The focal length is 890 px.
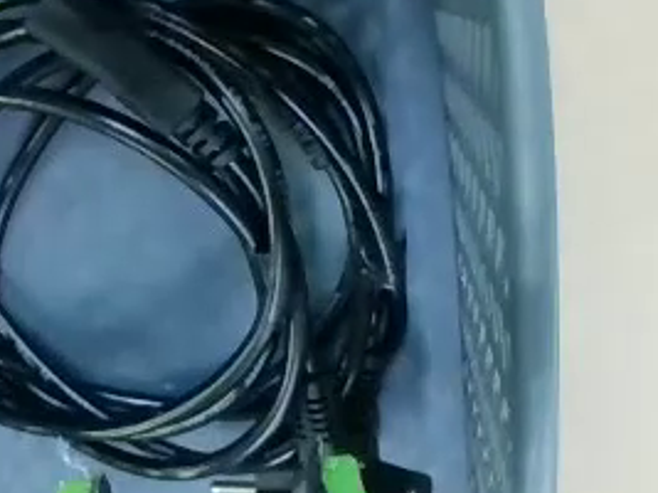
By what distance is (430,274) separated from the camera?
0.28 meters

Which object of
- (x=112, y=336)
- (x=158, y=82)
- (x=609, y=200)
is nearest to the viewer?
(x=158, y=82)

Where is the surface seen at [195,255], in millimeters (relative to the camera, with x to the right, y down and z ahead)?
(-43, 3, 287)

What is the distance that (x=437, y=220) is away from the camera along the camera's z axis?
27.6 cm

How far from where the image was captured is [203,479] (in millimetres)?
285

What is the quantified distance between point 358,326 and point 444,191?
0.05 m

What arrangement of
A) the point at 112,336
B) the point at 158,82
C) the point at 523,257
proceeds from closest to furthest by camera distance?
the point at 523,257
the point at 158,82
the point at 112,336

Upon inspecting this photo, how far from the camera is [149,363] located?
0.30 meters

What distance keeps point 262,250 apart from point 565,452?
13.0 centimetres

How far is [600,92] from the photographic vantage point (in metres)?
0.26

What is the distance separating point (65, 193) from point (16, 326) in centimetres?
5.0

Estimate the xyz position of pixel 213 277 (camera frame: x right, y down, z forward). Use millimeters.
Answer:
(-37, 10, 289)

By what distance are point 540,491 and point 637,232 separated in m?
0.13

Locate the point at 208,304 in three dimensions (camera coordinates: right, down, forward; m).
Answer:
(-0.040, 0.019, 0.292)

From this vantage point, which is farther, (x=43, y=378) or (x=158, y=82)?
(x=43, y=378)

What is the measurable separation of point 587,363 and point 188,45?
164 mm

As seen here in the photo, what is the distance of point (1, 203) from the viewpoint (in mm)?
278

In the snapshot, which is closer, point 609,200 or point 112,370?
point 609,200

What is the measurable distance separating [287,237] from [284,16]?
6.3cm

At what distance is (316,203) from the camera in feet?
0.91

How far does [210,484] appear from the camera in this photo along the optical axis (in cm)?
29.9

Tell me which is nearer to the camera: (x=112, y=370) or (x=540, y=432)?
(x=540, y=432)

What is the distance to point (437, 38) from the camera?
0.839ft
